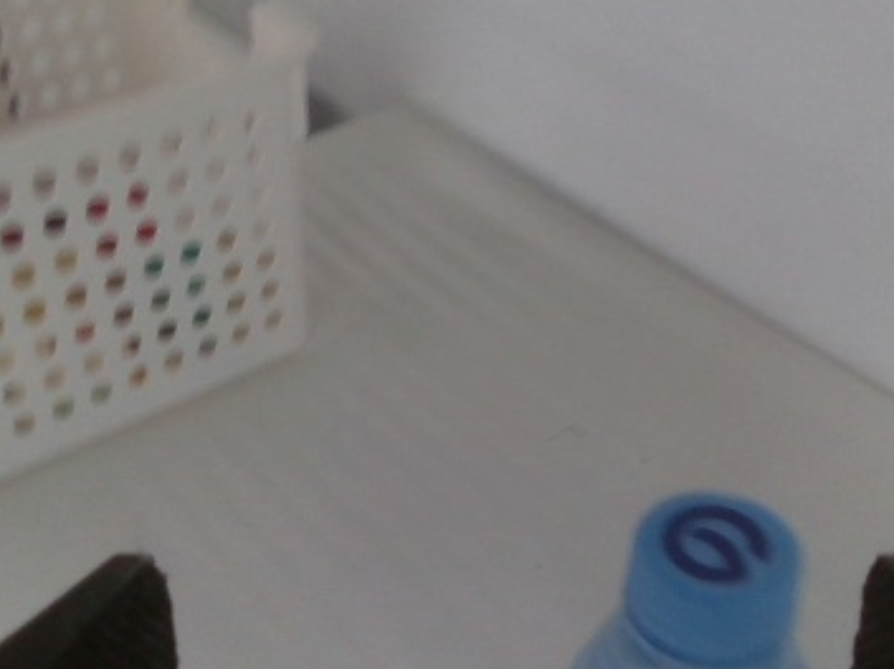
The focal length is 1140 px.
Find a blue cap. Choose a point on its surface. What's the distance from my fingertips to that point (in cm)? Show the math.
Where the fingertips would meet: pixel (523, 632), depth ≈ 11.9 cm
Blue cap: pixel (717, 558), depth ≈ 20.1 cm
Ahead = object depth − fingertip depth = 20.1 − 11.9 = 8.2 cm
Right of the fingertips ≈ 3.9 cm
Down from the fingertips ≈ 0.9 cm
Total distance = √(ahead² + right² + down²) = √(8.2² + 3.9² + 0.9²) = 9.1 cm
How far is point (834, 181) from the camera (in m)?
0.483
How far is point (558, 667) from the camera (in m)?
0.383
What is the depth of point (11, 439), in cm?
43.5
